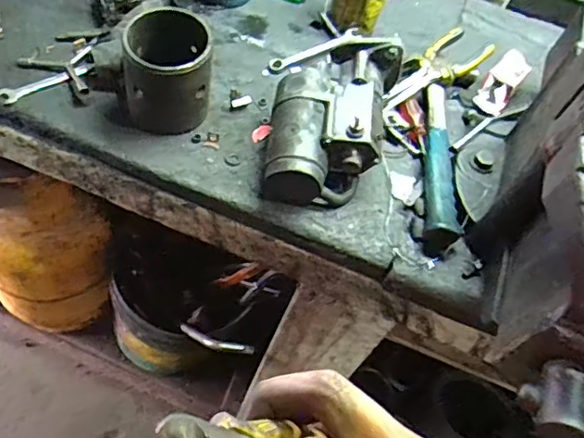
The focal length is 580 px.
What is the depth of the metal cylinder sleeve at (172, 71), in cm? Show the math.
Opposite edges: (166, 6), (166, 135)
Real size ≈ 16.5 cm
Size in the image = 135 - 6 = 129 px
Depth = focal length × real size / size in the image = 580 × 16.5 / 129 = 74.2 cm
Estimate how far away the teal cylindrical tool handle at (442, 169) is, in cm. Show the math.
Opposite edges: (442, 85), (441, 252)
Real size ≈ 21.8 cm
Size in the image = √((442 - 441)² + (252 - 85)²) = 167 px
Depth = focal length × real size / size in the image = 580 × 21.8 / 167 = 75.7 cm
